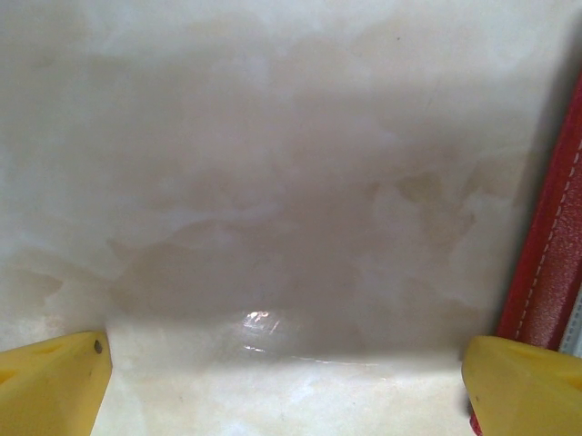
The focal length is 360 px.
Input: How far does the camera sit from the surface at <82, 153>, in inches? Format: JSON
Output: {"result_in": 3.1}
Input: What depth would a depth sensor at the camera report for the card holder located at <551, 255>, in inches? Format: JSON
Output: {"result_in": 3.2}
Input: The surface at <153, 302> — depth, in inches? Format: JSON
Output: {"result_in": 3.6}
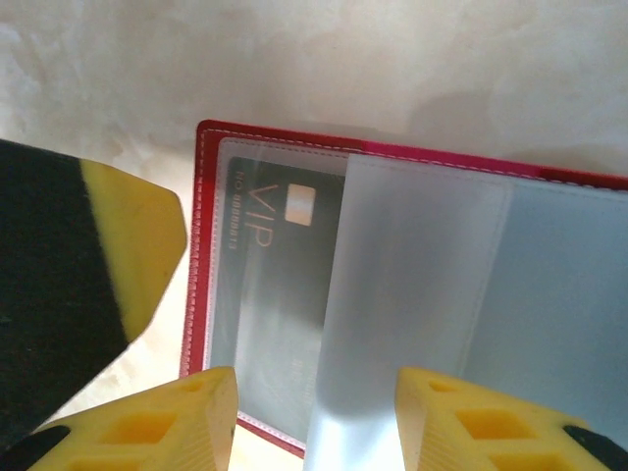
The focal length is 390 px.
Input: How far does the camera sit from the grey leaf located at <392, 294>, in inches? Format: JSON
Output: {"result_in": 4.0}
Input: What depth would a depth sensor at the camera report for the surface at <447, 248>, in inches? Format: JSON
Output: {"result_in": 3.7}
Input: The surface at <525, 94> — depth, in inches? Format: JSON
Output: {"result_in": 3.5}
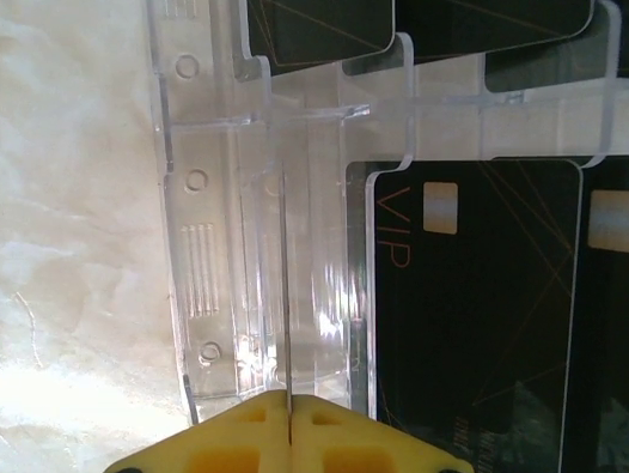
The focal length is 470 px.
Input: How far does the camera sit from the surface at <92, 443>, in inches? Format: JSON
Output: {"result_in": 6.5}
Input: What depth would a depth sensor at the camera report for the surface at <250, 323>, in inches? Format: JSON
Output: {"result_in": 6.7}
Input: The surface at <98, 67> — depth, in inches? Format: JSON
Output: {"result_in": 5.7}
